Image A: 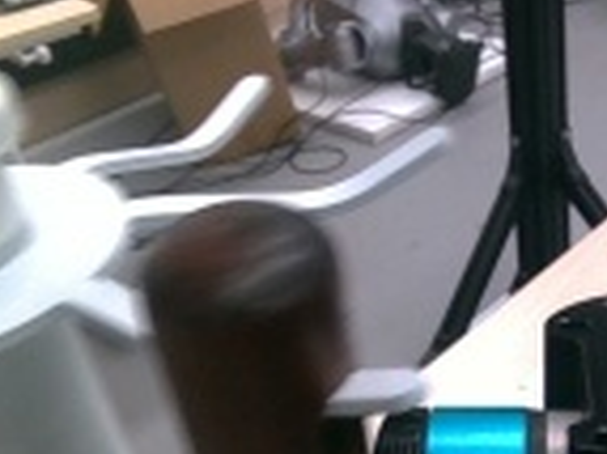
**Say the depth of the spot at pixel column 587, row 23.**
3.01 m

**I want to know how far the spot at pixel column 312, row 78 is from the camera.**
2.76 m

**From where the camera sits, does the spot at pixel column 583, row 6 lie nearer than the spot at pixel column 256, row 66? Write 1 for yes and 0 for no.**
0

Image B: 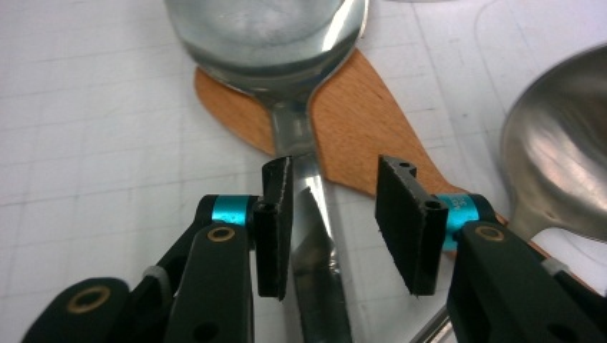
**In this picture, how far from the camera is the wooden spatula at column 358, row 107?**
0.14 m

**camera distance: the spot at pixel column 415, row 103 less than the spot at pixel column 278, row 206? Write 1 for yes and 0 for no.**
0

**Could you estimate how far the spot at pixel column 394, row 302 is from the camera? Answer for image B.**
0.12 m

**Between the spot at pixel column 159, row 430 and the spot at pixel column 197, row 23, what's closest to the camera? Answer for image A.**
the spot at pixel column 159, row 430

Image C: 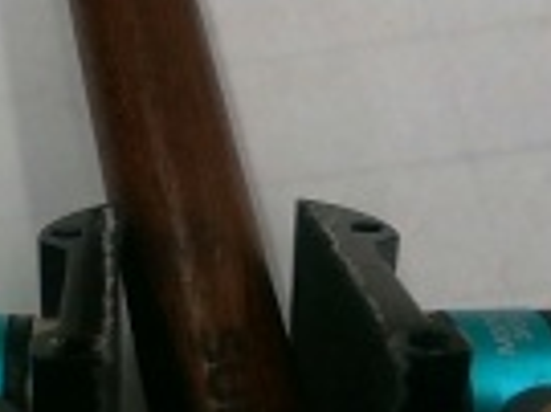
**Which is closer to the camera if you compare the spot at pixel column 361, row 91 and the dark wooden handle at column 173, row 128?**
the dark wooden handle at column 173, row 128

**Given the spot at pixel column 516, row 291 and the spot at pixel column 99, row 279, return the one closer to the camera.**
the spot at pixel column 99, row 279

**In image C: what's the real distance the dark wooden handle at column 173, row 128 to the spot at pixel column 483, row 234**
0.05 m

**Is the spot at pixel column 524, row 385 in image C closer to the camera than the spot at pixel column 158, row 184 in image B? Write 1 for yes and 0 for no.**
1

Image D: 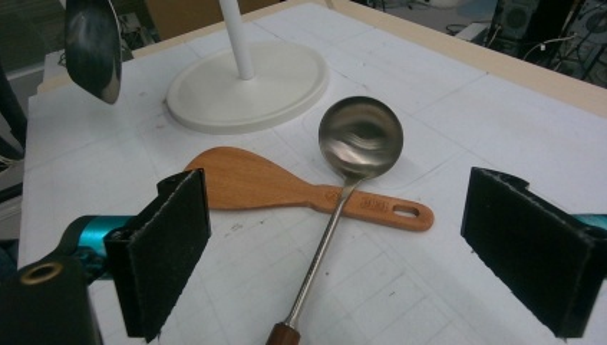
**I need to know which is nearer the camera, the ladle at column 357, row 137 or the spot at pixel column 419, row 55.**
the ladle at column 357, row 137

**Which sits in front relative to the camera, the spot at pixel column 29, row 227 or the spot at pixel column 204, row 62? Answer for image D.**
the spot at pixel column 29, row 227

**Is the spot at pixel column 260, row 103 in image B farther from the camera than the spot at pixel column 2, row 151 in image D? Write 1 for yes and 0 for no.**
0

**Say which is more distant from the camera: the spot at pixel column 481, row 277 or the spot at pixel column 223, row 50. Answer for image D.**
the spot at pixel column 223, row 50

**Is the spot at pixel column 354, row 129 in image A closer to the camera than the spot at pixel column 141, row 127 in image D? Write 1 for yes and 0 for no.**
0

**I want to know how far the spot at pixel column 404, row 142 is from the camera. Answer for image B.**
0.13 m

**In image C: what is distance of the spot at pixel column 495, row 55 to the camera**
0.13 m

